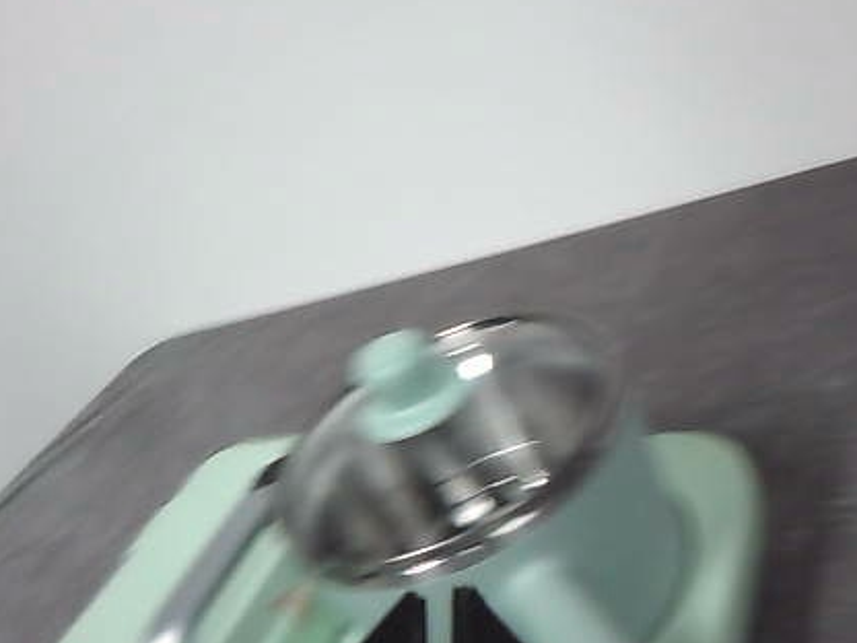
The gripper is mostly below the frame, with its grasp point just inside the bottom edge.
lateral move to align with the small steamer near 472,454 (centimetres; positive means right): +1.6
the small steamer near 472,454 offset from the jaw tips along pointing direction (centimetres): 26.3
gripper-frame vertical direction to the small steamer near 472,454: down
